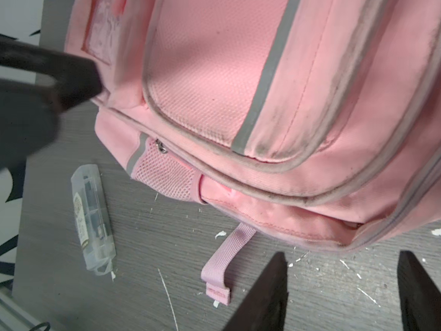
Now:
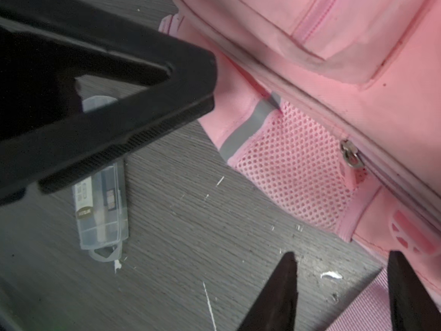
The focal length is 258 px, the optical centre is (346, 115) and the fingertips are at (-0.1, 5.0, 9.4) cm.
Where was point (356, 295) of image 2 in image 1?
[226, 239]
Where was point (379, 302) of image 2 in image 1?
[236, 239]
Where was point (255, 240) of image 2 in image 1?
[180, 228]
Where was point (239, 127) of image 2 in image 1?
[133, 153]
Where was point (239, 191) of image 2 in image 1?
[165, 199]
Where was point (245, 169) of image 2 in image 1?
[140, 177]
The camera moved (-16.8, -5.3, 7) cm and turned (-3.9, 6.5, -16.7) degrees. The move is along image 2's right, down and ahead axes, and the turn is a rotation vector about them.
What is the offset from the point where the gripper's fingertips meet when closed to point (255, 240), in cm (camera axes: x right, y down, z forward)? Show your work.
Same point in image 1: (180, 228)
Lens distortion: small
Without the rotation = (180, 228) rotated by (3.9, -6.5, 16.7) degrees = (114, 157)
Parallax in x = 114 - 255 = -141 px
Pixels from centre = 114 - 346 = -232 px
Depth = (focal length × move right - pixels from centre × move ahead) / parallax = (258 × (-16.8) - (-232) × 7) / (-141) = (-4334.4 - (-1624)) / (-141) = -2710.4 / (-141) = 19.2 cm
Right of the camera ≈ -6.7 cm
Down from the camera ≈ 8.7 cm
Offset = (right, down, depth) - fingertips = (-6.7, 8.7, 19.2) - (-0.1, 5.0, 9.4) = (-6.6, 3.7, 9.8) cm
Would closing now pinch that exact spot? no
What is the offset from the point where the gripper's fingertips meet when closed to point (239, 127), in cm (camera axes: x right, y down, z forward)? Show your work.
Same point in image 1: (133, 153)
Lens distortion: small
Without the rotation = (133, 153) rotated by (3.9, -6.5, 16.7) degrees = (79, 64)
Parallax in x = 79 - 239 = -160 px
Pixels from centre = 79 - 346 = -267 px
Depth = (focal length × move right - pixels from centre × move ahead) / parallax = (258 × (-16.8) - (-267) × 7) / (-160) = (-4334.4 - (-1869)) / (-160) = -2465.4 / (-160) = 15.4 cm
Right of the camera = (x - centre x) × depth / focal length = (239 - 346) × 15.4 / 258 = -6.4 cm
Down from the camera = (y - centre y) × depth / focal length = (127 - 115) × 15.4 / 258 = 0.7 cm
Offset = (right, down, depth) - fingertips = (-6.4, 0.7, 15.4) - (-0.1, 5.0, 9.4) = (-6.3, -4.3, 6.0) cm
Would closing now pinch that exact spot? no
